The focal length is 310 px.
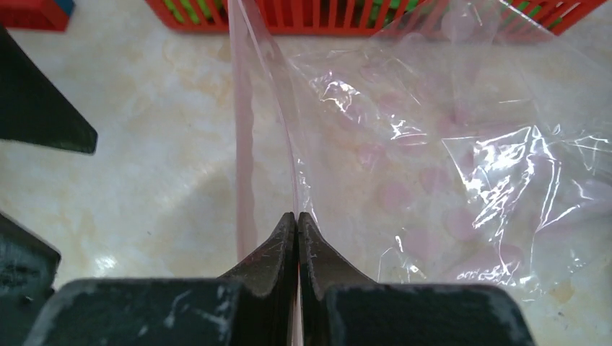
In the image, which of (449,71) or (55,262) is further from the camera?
(449,71)

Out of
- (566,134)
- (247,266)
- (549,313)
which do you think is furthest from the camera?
(566,134)

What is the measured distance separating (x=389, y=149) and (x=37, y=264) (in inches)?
9.68

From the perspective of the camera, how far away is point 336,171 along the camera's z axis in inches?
10.58

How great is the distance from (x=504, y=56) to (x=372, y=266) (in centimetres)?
24.6

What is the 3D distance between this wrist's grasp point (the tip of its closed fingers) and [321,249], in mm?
51

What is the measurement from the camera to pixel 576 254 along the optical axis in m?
0.249

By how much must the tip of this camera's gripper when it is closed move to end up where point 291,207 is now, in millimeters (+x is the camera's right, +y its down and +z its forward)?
(-8, 7, 110)

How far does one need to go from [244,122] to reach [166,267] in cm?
13.7

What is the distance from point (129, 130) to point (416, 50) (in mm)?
282

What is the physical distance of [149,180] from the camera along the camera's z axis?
265 mm

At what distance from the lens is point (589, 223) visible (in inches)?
10.11

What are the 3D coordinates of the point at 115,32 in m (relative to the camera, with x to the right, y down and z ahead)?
(-0.192, -0.143, 0.310)

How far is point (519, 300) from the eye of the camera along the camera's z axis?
9.39 inches

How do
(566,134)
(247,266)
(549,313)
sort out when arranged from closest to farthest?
(247,266) < (549,313) < (566,134)

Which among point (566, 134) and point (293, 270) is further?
point (566, 134)

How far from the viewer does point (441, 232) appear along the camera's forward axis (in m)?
0.254

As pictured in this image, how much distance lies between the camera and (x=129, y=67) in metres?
0.298

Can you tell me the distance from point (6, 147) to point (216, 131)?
0.185 m

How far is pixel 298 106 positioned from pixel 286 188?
79 mm

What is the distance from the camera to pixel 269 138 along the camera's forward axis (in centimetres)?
27.7

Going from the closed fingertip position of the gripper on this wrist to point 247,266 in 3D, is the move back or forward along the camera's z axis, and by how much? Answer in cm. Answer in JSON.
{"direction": "back", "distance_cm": 6.5}

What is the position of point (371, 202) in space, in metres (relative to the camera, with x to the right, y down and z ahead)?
(0.054, 0.023, 0.261)

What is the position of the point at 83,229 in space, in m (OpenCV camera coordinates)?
(-0.182, 0.045, 0.252)

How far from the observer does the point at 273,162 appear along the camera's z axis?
0.271m

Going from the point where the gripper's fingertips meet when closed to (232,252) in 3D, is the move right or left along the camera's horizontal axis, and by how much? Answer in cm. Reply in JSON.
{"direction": "left", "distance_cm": 5.4}

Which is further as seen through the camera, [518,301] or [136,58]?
[136,58]
